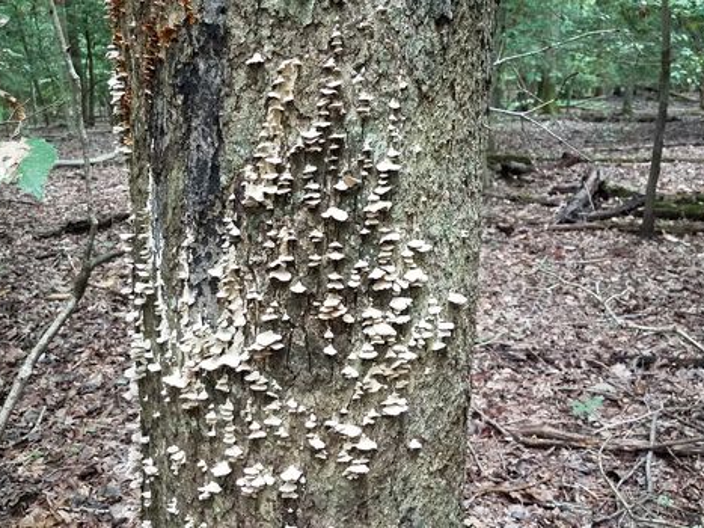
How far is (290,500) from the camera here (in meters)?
1.29

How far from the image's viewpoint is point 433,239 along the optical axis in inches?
51.7

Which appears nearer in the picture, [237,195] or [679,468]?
[237,195]

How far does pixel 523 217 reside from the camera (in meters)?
9.31

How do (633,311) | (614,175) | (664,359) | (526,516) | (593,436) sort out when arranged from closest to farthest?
1. (526,516)
2. (593,436)
3. (664,359)
4. (633,311)
5. (614,175)

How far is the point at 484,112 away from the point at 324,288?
529 millimetres

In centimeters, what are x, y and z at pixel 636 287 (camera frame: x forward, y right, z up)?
(662, 281, -23)

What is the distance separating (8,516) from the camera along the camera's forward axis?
11.3 feet

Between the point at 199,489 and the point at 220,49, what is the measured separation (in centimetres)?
87

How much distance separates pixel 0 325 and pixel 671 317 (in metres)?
5.86

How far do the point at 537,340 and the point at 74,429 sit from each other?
3.67 m

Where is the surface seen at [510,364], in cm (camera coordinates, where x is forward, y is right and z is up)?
(519, 123, -78)

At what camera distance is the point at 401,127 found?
125cm

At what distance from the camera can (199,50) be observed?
1.21 meters

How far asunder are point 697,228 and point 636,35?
5.73 metres

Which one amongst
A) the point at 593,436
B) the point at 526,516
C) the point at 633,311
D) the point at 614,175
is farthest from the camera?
the point at 614,175

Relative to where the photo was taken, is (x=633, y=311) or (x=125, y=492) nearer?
(x=125, y=492)

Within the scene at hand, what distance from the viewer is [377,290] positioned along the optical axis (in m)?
1.26

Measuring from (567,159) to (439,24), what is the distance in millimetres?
12339

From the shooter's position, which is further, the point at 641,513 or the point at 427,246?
the point at 641,513

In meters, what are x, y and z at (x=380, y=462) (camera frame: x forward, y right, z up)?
(1.32, 0.06, -0.40)

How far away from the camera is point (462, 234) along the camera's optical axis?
1363 millimetres

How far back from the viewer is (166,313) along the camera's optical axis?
135cm
